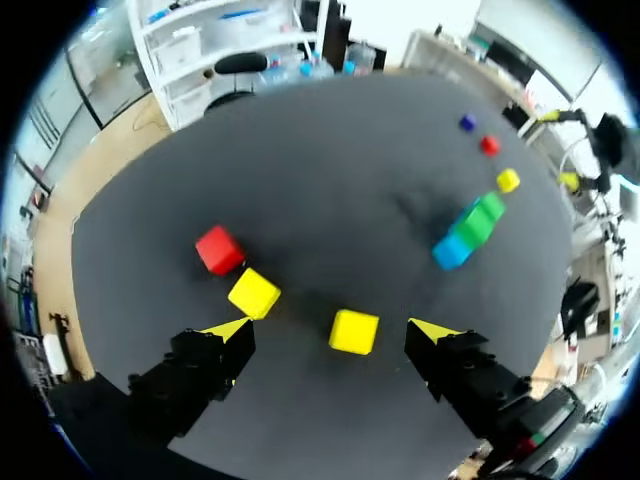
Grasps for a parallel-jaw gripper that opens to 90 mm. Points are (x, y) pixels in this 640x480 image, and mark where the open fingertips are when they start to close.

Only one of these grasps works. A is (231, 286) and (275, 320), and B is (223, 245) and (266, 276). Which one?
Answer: A

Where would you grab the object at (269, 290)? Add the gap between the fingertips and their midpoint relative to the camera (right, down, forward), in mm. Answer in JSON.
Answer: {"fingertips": [[235, 278], [281, 314]], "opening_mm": 53, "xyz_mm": [-63, 46, 174]}

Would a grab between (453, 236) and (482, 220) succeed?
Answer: No

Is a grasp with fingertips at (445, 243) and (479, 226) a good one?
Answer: No

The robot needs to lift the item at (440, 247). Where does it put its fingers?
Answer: [[454, 203], [483, 252]]

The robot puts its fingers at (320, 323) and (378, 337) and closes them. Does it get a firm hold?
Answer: Yes

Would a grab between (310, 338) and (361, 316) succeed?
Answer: No

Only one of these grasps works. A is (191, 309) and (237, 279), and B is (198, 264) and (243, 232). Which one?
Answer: B

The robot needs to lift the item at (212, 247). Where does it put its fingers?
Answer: [[202, 271], [246, 238]]

